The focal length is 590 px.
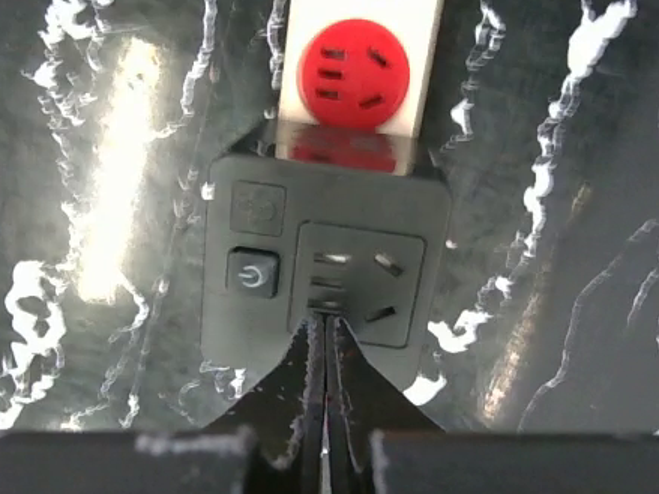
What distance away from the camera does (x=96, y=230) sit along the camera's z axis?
24.5cm

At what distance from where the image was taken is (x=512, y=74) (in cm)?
21.8

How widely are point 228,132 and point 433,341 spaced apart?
12.2cm

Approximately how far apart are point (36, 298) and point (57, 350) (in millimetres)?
26

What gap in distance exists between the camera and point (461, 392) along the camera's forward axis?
0.260 metres

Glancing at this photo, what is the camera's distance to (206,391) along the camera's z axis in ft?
0.875

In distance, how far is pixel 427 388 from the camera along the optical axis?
0.260 m

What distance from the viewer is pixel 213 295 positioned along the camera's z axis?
15.1 centimetres

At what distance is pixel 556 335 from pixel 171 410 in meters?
0.175

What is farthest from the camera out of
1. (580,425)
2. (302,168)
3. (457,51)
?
(580,425)

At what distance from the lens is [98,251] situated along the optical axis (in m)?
0.248

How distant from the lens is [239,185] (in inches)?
5.51

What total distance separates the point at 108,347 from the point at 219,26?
146 mm

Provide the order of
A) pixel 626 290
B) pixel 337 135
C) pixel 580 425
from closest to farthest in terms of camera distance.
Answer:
pixel 337 135 → pixel 626 290 → pixel 580 425

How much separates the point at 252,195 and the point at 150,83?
111mm

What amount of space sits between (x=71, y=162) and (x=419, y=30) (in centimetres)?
14.6

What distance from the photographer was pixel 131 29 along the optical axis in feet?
0.722

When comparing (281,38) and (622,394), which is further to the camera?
(622,394)

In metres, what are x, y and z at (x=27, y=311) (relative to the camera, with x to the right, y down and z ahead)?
(-0.134, 0.029, 0.259)

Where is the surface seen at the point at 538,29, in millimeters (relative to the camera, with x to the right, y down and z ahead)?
(76, -79, 213)

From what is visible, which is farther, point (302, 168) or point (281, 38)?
point (281, 38)

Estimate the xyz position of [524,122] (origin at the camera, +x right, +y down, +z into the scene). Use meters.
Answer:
(0.074, -0.047, 0.223)
